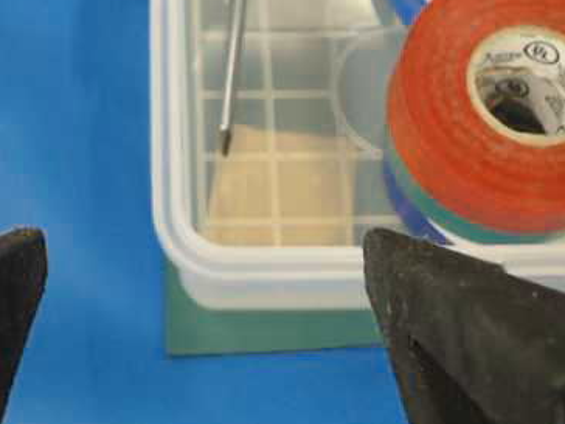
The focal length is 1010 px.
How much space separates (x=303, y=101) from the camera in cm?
35.9

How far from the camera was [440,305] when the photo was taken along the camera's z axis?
0.379 ft

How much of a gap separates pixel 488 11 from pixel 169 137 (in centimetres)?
9.4

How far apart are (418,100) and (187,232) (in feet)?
0.235

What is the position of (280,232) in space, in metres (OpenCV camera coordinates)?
(-0.001, 0.007, 0.341)

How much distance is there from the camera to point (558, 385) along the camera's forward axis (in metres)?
0.087

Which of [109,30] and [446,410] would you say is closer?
[446,410]

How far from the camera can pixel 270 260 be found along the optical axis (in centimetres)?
25.7

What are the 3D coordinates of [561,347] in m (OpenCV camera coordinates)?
(0.025, 0.012, 0.094)

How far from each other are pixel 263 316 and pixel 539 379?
0.244 meters

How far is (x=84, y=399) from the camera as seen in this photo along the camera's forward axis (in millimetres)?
317

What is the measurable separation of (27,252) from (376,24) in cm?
24.9

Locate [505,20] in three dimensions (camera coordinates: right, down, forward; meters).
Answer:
(0.060, -0.052, 0.278)

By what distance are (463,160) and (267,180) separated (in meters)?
0.098

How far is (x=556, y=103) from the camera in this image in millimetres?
294

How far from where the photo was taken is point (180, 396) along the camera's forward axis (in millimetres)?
320

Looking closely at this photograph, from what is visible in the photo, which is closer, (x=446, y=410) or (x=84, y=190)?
(x=446, y=410)

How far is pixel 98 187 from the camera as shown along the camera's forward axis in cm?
34.3

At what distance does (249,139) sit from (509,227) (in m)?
0.110

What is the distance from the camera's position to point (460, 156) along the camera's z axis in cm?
26.5
